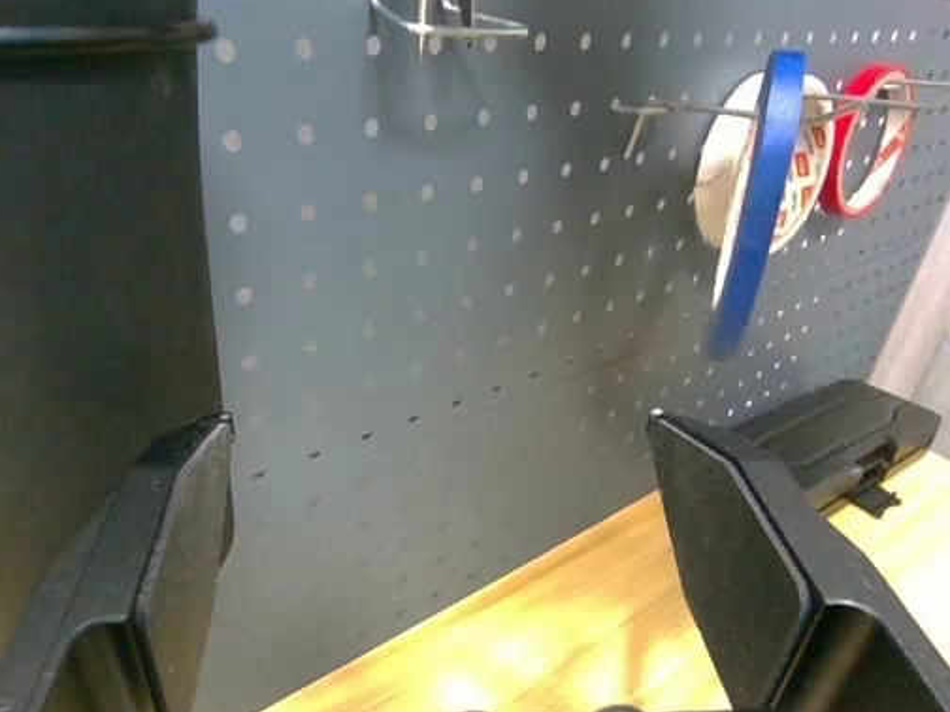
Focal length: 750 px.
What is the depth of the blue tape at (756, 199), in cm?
28.7
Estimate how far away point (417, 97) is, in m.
0.252
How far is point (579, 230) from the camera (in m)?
0.335
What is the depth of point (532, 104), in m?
0.284
